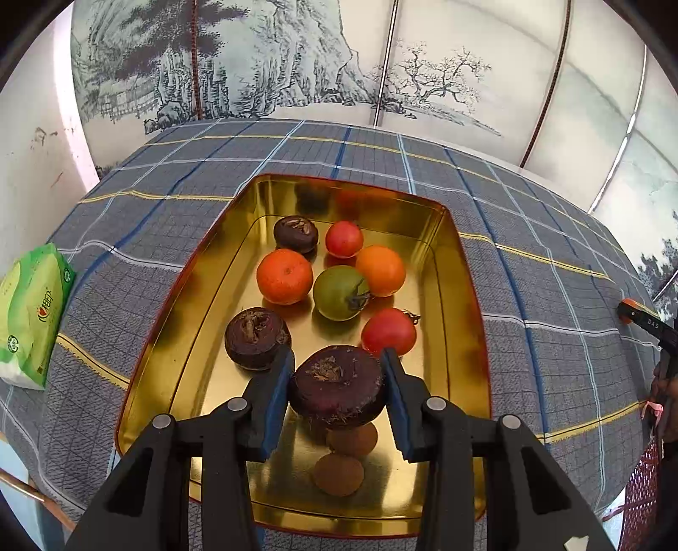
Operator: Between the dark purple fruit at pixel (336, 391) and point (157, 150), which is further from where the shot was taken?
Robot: Point (157, 150)
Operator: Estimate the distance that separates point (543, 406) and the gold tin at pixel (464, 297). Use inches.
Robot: 4.9 inches
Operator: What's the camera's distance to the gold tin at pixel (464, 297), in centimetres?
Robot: 15.9 centimetres
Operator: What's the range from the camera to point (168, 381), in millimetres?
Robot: 124 millimetres
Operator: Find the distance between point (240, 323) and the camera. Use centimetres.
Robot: 14.5 centimetres
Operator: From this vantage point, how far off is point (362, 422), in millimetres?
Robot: 88 millimetres
